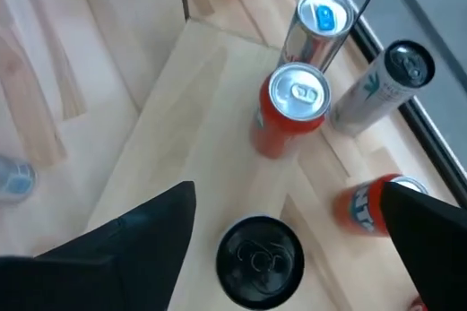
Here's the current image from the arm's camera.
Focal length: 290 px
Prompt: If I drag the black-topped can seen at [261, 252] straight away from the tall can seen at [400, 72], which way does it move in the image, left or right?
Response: left

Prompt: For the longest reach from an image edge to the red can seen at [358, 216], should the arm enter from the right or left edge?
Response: left

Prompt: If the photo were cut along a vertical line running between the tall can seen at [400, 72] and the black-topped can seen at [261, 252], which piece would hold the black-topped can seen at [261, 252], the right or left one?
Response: left

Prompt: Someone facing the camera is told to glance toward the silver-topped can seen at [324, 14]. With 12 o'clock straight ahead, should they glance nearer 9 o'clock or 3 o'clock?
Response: 9 o'clock

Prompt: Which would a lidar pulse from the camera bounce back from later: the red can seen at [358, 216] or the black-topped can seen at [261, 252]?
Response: the red can

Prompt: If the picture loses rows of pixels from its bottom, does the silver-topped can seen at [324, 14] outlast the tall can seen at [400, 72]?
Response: yes

